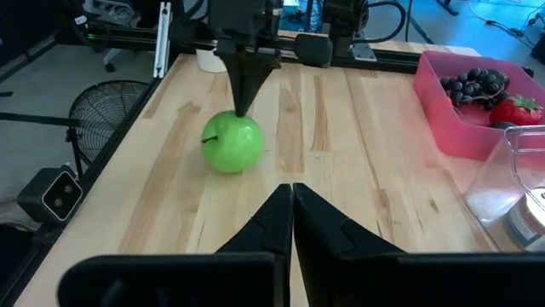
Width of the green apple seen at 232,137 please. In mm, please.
78 millimeters
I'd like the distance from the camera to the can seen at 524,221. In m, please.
0.317 meters
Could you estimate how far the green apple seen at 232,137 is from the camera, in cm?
33.6 centimeters
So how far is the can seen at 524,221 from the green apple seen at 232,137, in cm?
35.4 centimeters
